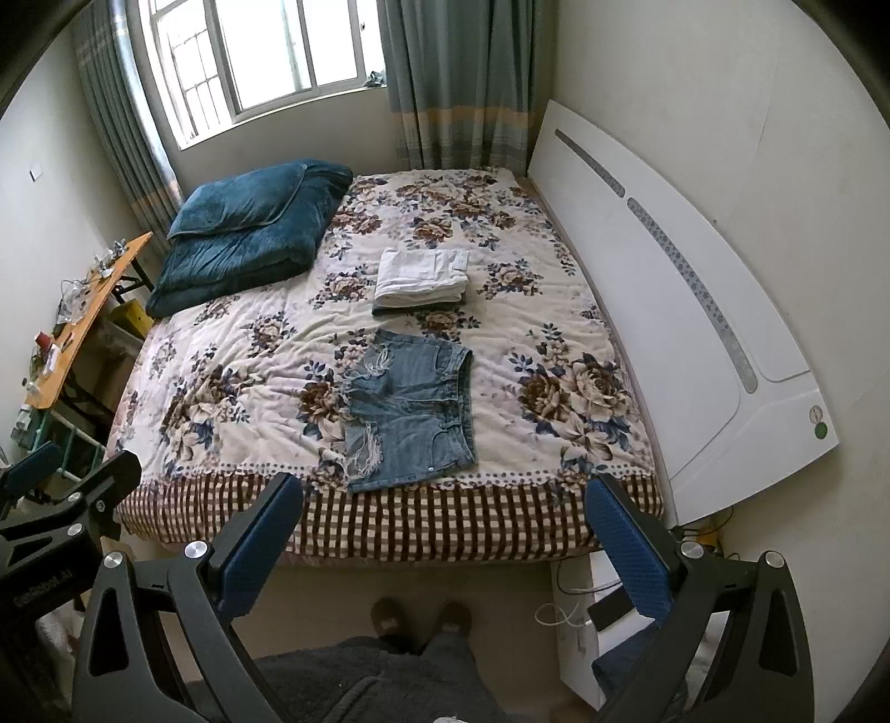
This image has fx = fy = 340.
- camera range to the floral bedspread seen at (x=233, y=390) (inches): 36.0
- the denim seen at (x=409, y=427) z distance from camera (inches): 32.8
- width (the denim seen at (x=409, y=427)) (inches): 12.4
